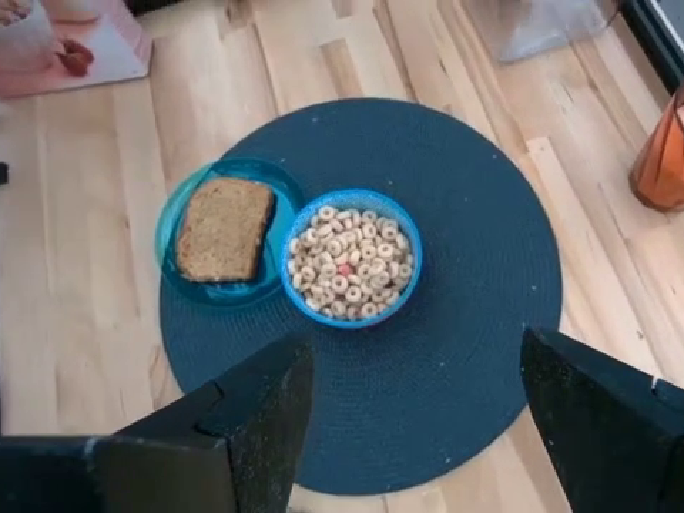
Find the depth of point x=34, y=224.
Looks like 0.519 m.
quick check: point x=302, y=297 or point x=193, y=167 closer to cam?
Looks like point x=302, y=297.
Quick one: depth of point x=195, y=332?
Roughly 0.449 m.
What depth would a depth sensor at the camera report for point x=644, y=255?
I'd say 0.401 m.
